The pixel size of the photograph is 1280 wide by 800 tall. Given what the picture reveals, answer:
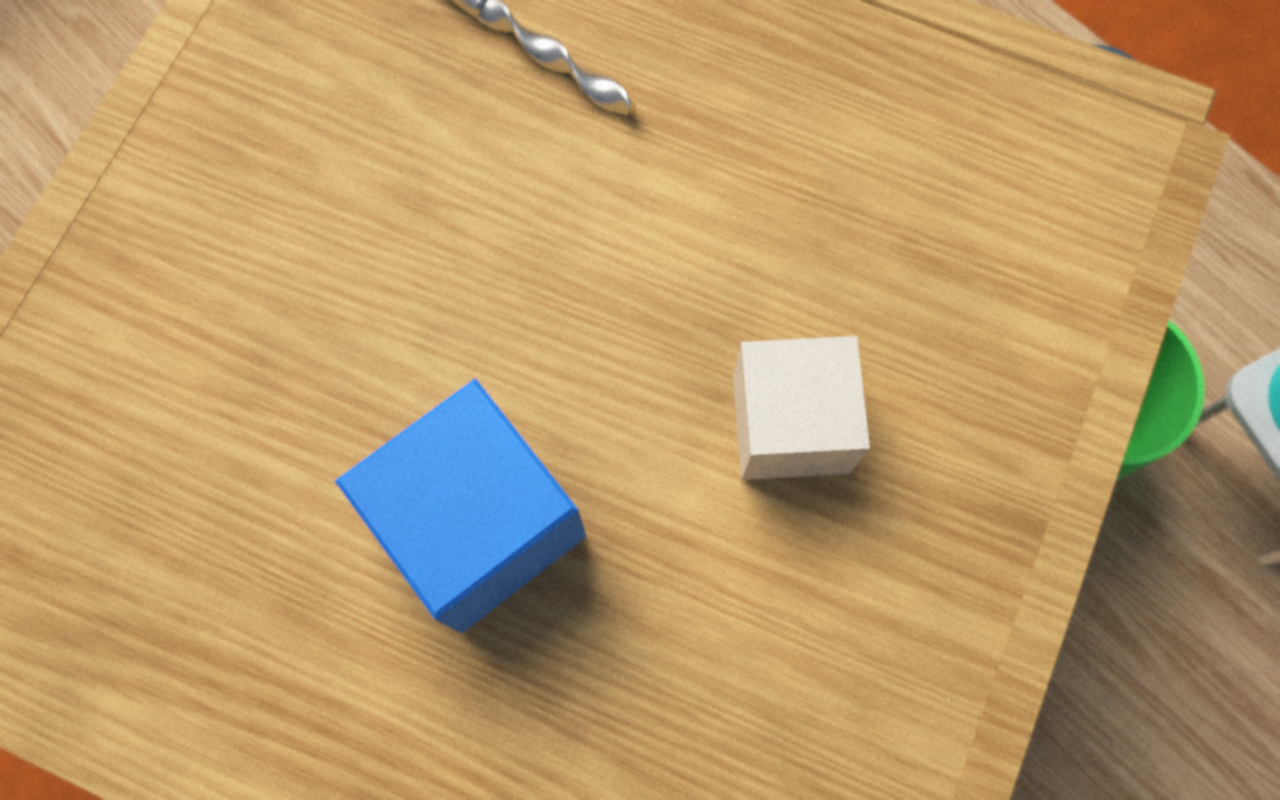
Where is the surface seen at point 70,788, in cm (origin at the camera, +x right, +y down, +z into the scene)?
(-65.2, 44.5, 129.8)

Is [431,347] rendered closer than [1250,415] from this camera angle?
Yes

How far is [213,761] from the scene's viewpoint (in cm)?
29.7

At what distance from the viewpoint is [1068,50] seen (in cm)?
35.5

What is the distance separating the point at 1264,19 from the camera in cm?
157.3

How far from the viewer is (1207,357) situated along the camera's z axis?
0.626 meters

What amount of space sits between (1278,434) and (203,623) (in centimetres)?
46.8

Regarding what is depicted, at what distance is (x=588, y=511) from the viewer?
315 mm

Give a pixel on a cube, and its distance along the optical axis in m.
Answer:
(799, 407), 0.292 m

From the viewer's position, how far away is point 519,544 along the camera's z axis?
0.887ft

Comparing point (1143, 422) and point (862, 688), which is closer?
point (862, 688)

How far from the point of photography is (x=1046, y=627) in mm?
306

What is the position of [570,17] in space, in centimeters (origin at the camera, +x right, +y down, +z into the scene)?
(-2.2, -12.1, 36.0)

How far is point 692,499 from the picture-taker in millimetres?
316

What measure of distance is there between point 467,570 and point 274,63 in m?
0.185

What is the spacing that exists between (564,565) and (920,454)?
10.5 cm

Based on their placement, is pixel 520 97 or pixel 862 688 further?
pixel 520 97

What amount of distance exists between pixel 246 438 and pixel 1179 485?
0.492 metres
